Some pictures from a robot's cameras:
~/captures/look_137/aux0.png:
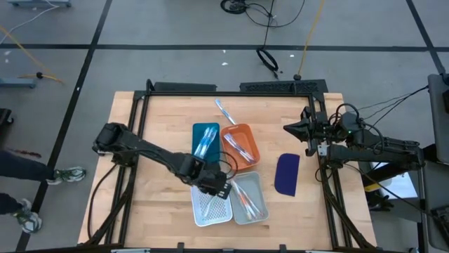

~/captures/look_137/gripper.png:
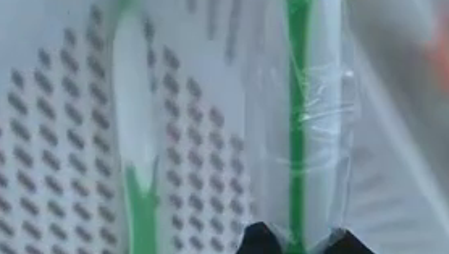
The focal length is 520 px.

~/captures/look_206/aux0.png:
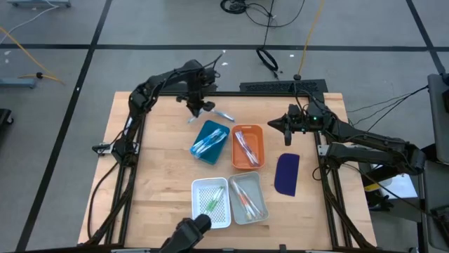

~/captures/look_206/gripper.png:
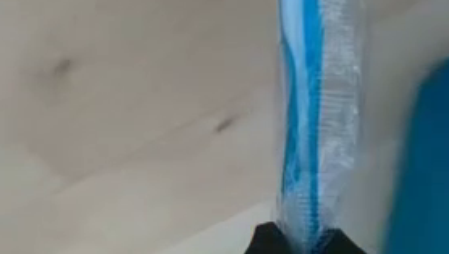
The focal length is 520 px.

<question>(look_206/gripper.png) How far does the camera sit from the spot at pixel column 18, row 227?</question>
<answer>19.5 centimetres</answer>
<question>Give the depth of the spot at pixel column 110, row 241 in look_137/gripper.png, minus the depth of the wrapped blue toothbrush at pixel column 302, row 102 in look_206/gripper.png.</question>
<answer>10.6 centimetres</answer>
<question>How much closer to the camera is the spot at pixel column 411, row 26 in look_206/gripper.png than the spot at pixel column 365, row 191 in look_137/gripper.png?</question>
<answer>8.2 centimetres</answer>
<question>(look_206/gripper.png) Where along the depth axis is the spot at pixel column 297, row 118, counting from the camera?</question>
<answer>10.0 centimetres</answer>
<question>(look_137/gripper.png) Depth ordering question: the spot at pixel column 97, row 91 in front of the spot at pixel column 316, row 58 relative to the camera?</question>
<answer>no</answer>
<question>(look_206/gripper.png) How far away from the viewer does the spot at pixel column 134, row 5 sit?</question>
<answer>14.3 centimetres</answer>
